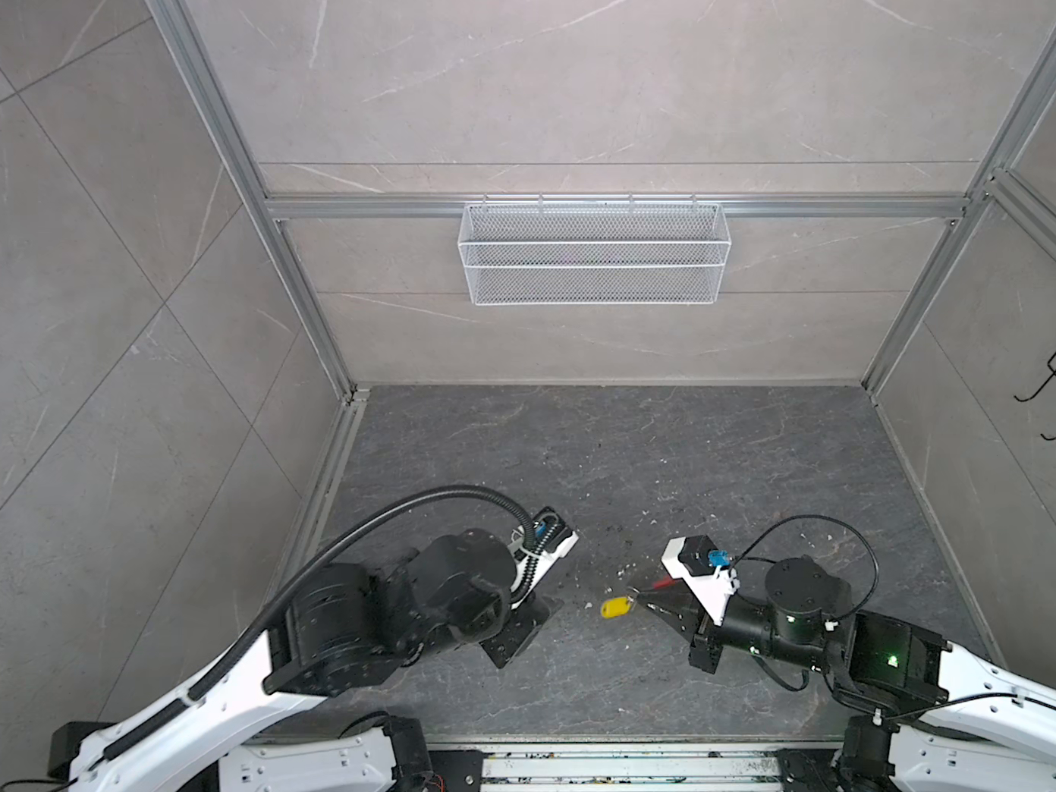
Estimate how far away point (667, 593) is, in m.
0.612
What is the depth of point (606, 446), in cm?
112.4
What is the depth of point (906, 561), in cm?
96.2
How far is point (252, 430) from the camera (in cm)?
93.4
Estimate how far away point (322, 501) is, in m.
1.066
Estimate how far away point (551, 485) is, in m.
1.061
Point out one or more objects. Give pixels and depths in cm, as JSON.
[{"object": "aluminium base rail", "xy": [522, 781], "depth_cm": 76.4}]
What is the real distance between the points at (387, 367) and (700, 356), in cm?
69.5
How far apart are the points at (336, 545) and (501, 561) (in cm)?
11.8
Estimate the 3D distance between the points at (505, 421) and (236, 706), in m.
0.821
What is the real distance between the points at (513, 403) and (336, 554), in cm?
82.6
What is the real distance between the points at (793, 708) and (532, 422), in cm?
69.3
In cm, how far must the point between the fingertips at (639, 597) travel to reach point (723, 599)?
10.6
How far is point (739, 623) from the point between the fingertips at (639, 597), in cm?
12.5
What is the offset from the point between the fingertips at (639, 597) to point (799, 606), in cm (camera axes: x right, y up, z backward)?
12.3, 4.1, 16.5
